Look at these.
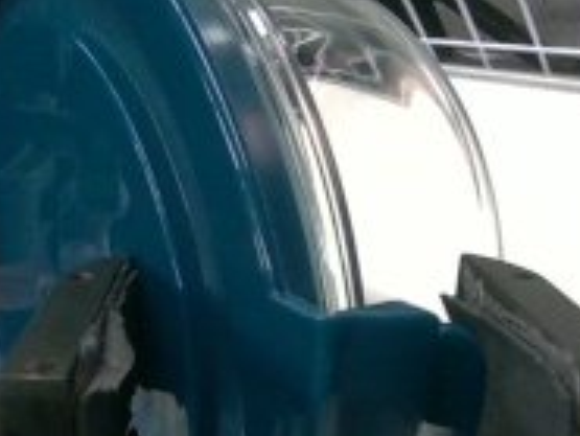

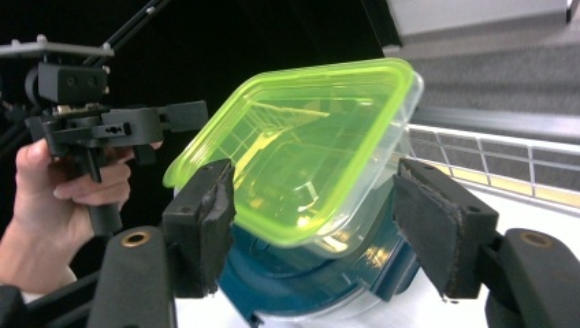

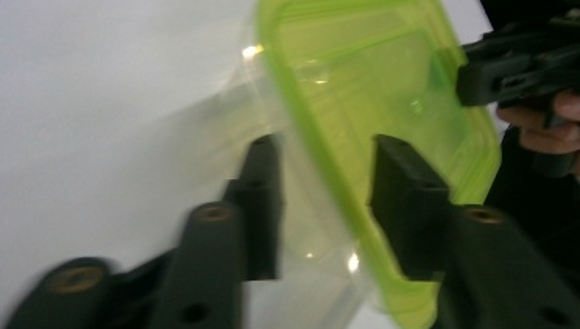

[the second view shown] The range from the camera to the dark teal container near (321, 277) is six inches.
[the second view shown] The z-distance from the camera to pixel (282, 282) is seven inches.
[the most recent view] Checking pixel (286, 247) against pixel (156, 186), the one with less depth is pixel (156, 186).
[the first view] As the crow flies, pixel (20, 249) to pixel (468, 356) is five inches.
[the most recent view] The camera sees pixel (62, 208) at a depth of four inches.
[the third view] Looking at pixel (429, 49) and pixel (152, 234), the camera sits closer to pixel (152, 234).
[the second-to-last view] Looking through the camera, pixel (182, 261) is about three inches away.
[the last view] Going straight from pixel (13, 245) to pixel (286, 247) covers three inches.
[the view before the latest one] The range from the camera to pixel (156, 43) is forty-two inches.
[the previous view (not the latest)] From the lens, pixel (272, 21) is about fifty-two inches away.
